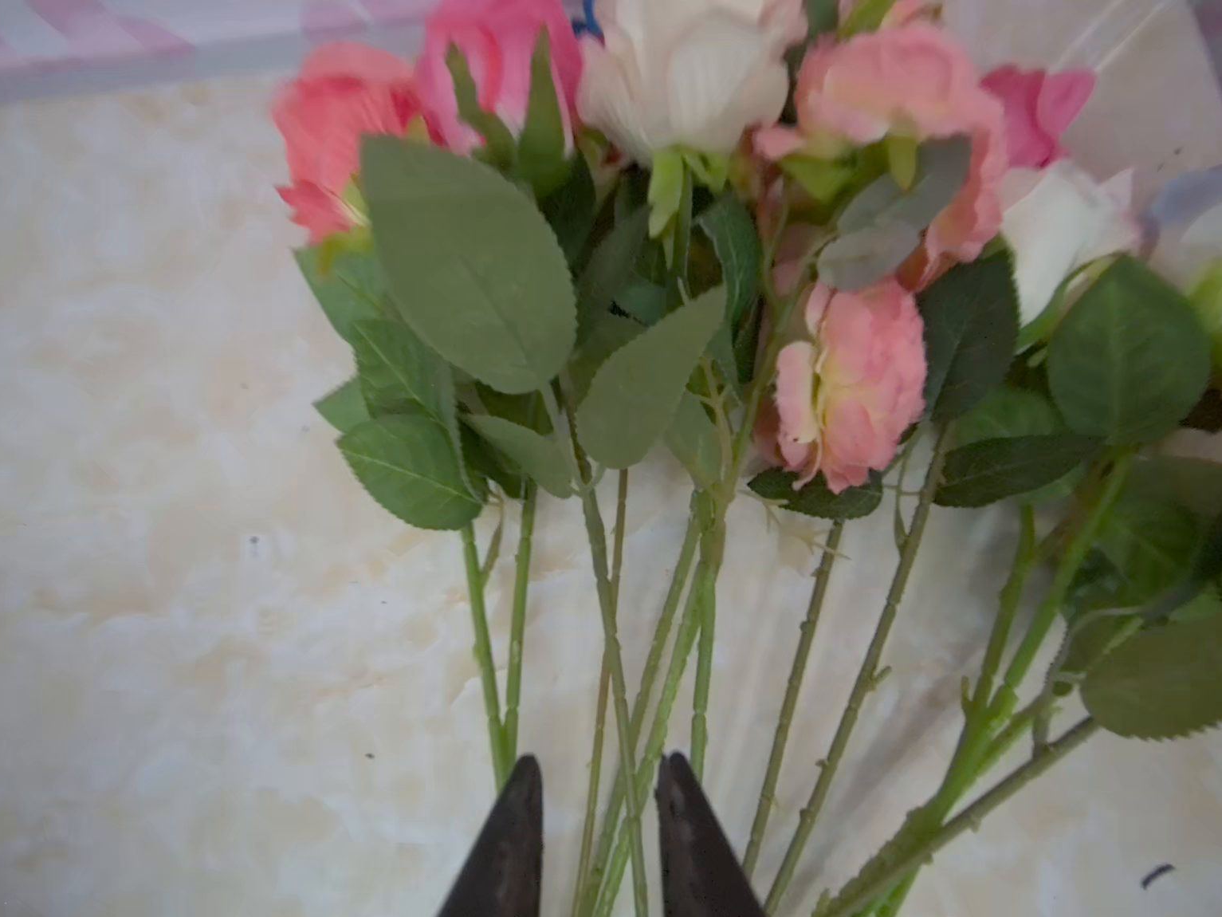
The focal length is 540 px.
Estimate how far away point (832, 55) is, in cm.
16.0
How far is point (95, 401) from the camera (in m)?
0.231
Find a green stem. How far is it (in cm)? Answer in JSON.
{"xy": [935, 466], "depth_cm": 19.0}
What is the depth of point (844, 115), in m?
0.157
